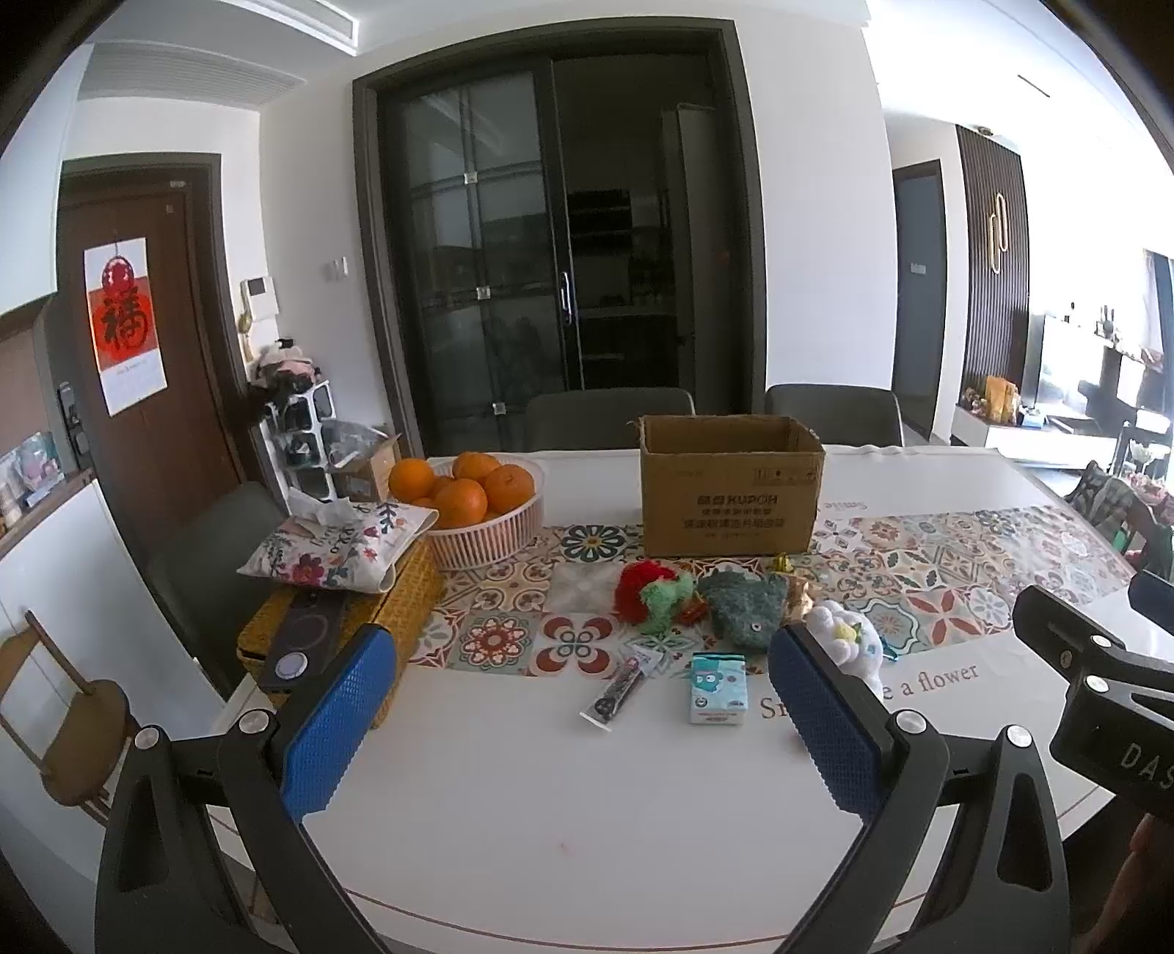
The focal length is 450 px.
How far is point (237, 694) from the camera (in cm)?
38.7
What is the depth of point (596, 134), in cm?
144.2
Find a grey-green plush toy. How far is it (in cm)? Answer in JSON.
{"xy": [748, 607], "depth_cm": 43.4}
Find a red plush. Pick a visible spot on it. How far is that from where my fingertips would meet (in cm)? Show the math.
Where the fingertips would meet: pixel (581, 616), depth: about 13.1 cm
Red plush: pixel (637, 574), depth: about 48.4 cm
Forward = object depth - fingertip depth = 48.4 - 13.1 = 35.3 cm
Right of the fingertips: about 6.1 cm
Down from the fingertips: about 4.8 cm
Total distance = sqrt(forward^2 + right^2 + down^2) = sqrt(35.3^2 + 6.1^2 + 4.8^2) = 36.1 cm
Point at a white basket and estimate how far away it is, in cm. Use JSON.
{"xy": [483, 544], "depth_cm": 59.0}
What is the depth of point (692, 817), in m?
0.285
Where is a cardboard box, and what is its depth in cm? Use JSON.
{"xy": [731, 485], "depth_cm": 52.7}
